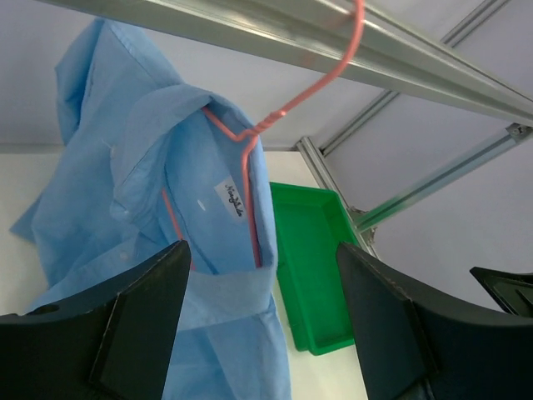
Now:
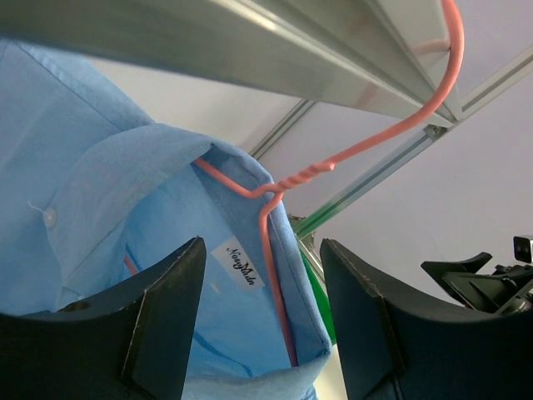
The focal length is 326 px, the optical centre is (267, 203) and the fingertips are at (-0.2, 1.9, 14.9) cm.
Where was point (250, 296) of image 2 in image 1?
[239, 225]
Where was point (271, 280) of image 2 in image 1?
[248, 210]
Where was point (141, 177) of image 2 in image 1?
[162, 119]
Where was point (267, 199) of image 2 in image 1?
[247, 142]
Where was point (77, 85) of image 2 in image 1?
[139, 56]
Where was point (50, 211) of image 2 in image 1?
[114, 146]
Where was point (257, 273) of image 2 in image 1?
[244, 207]
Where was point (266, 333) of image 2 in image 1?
[246, 256]
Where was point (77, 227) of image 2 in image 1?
[124, 155]
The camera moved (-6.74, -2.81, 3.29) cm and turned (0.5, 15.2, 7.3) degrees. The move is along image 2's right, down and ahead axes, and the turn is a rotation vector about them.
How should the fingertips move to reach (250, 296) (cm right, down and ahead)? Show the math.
Match in image 1: (239, 225)
Lens distortion: small
With the camera's turn undone = (239, 225) rotated by (-0.5, -15.2, -7.3) degrees = (151, 239)
Shift in x = 151 - 250 = -99 px
Pixels from centre = 151 - 267 = -116 px
Depth = (focal length * move right - pixels from centre * move ahead) / shift = (326 * (-6.74) - (-116) * 3.29) / (-99) = (-2197.24 - (-381.64)) / (-99) = -1815.6 / (-99) = 18.3 cm
Right of the camera = (x - centre x) * depth / focal length = (250 - 267) * 18.3 / 326 = -1.0 cm
Down from the camera = (y - centre y) * depth / focal length = (296 - 203) * 18.3 / 326 = 5.2 cm
From the fingertips = (right, down, depth) - fingertips = (-1.0, 5.2, 18.3) - (-0.2, 1.9, 14.9) = (-0.8, 3.3, 3.4) cm
Between the fingers? no
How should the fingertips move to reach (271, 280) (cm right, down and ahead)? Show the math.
Match in image 1: (248, 210)
Lens distortion: small
With the camera's turn undone = (248, 210) rotated by (-0.5, -15.2, -7.3) degrees = (159, 222)
Shift in x = 159 - 271 = -112 px
Pixels from centre = 159 - 267 = -108 px
Depth = (focal length * move right - pixels from centre * move ahead) / shift = (326 * (-6.74) - (-108) * 3.29) / (-112) = (-2197.24 - (-355.32)) / (-112) = -1841.92 / (-112) = 16.4 cm
Right of the camera = (x - centre x) * depth / focal length = (271 - 267) * 16.4 / 326 = 0.2 cm
Down from the camera = (y - centre y) * depth / focal length = (280 - 203) * 16.4 / 326 = 3.9 cm
From the fingertips = (right, down, depth) - fingertips = (0.2, 3.9, 16.4) - (-0.2, 1.9, 14.9) = (0.4, 2.0, 1.5) cm
Between the fingers? no
